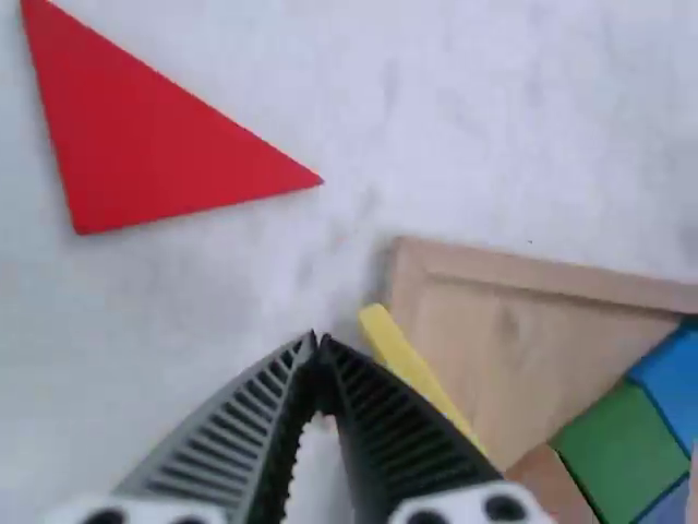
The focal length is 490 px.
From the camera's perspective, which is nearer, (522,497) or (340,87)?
(522,497)

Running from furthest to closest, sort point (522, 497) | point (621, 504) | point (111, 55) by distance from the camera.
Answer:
point (621, 504), point (111, 55), point (522, 497)

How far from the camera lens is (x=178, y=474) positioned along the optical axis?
0.082 meters

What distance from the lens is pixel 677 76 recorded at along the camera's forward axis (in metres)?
0.168

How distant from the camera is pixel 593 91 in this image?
0.163 m

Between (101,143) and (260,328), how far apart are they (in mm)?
68

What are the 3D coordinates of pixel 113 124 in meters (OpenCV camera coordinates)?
(-0.065, -0.038, 0.137)

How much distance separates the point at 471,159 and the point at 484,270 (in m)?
0.035

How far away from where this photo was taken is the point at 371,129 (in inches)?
5.99

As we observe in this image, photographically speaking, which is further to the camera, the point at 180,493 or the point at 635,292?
the point at 635,292

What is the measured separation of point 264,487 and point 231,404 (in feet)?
0.063

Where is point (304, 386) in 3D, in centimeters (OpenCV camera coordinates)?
(-1.0, 2.8, 11.0)

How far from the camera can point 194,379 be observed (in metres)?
0.144

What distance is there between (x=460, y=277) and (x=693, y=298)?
0.258 ft

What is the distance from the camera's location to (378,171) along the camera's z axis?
0.153 metres

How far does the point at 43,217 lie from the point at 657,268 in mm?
192

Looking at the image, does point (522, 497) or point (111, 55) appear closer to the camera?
point (522, 497)

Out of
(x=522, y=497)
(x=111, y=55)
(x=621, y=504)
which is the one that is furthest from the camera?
(x=621, y=504)

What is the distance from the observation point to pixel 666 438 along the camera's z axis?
0.520ft

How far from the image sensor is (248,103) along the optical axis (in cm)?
14.6

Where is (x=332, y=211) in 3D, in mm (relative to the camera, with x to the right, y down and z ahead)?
(-5, -16, 150)

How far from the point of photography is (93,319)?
0.140 m

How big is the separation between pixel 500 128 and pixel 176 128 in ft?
0.325
